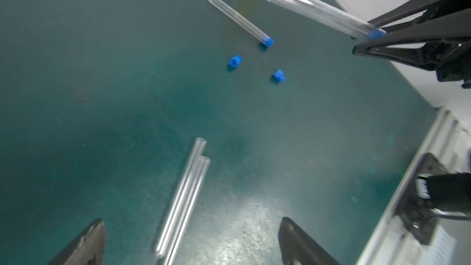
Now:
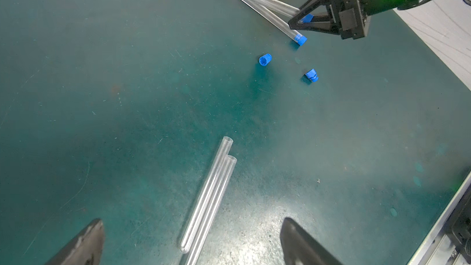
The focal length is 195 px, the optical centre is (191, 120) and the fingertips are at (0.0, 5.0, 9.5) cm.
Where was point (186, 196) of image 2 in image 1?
[160, 200]
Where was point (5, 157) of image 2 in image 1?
out of view
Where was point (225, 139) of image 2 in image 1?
[198, 140]
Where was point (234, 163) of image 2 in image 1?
[208, 164]
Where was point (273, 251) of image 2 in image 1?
[247, 247]
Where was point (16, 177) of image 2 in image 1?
out of view
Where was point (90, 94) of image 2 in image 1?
[53, 100]
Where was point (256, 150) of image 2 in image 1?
[228, 150]
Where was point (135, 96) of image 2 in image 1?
[104, 101]
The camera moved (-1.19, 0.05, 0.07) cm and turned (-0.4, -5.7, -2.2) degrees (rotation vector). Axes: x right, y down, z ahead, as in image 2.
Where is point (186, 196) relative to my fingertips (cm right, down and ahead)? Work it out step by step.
Same point in image 1: (160, 200)
Lens distortion: small
With the camera's turn undone = (160, 200) rotated by (0.4, 5.7, 2.2) degrees = (177, 197)
Parallax in x = 177 - 186 = -9 px, too small to triangulate
Estimated depth ≈ 26.1 cm
Right of the camera ≈ -0.7 cm
Down from the camera ≈ 9.5 cm
From the fingertips = (right, down, depth) - fingertips = (-0.7, 9.5, 26.1) - (0.0, 5.0, 9.5) = (-0.7, 4.5, 16.6) cm
Is that point where the fingertips would close? no
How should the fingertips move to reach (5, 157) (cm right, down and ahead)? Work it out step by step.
Same point in image 1: out of view, so can't triangulate
Estimated depth ≈ 23.6 cm
Right of the camera ≈ -22.6 cm
Down from the camera ≈ 4.2 cm
From the fingertips = (right, down, depth) - fingertips = (-22.6, 4.2, 23.6) - (0.0, 5.0, 9.5) = (-22.6, -0.8, 14.1) cm
Is that point where the fingertips would close? no
